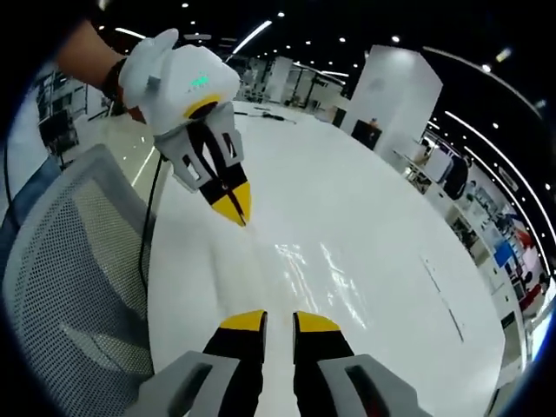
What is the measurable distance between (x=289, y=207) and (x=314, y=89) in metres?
6.393

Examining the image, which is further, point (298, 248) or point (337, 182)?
point (337, 182)

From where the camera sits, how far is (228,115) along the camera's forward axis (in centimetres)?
15.1

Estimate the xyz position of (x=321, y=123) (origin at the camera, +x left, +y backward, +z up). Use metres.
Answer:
(-0.335, -1.313, 0.767)

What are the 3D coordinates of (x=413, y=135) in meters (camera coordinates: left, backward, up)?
(-2.081, -2.068, 1.286)

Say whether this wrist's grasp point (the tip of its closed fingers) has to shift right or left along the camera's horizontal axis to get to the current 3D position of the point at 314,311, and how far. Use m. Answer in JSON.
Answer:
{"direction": "right", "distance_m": 0.035}

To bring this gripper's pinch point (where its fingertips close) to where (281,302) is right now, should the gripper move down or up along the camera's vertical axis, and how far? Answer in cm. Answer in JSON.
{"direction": "down", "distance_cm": 5.5}

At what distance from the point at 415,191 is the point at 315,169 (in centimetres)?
72.0

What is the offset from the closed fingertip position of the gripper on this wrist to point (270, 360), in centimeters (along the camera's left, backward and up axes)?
(2.2, -3.2, -10.4)

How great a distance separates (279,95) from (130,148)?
517.1 cm

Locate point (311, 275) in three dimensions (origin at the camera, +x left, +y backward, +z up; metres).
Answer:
(-0.048, -0.263, -0.087)

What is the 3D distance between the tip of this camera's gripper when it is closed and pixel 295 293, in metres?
0.119

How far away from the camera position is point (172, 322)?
0.157 metres

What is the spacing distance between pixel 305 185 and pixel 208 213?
0.839 feet

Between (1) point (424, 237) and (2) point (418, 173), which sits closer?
(1) point (424, 237)

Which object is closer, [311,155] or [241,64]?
[311,155]

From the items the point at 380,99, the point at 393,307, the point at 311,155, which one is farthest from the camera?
the point at 380,99

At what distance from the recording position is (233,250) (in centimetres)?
25.9

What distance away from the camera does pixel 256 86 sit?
4.995 metres

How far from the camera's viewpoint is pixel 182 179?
154 mm

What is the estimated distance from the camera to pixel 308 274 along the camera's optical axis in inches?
10.40

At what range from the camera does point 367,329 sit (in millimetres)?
211

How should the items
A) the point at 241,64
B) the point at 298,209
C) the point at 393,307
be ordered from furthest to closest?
1. the point at 241,64
2. the point at 298,209
3. the point at 393,307

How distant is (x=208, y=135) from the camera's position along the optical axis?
157 mm

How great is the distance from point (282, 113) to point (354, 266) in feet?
4.141

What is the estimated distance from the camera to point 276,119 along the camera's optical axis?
3.177 ft

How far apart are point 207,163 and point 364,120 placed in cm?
284.6
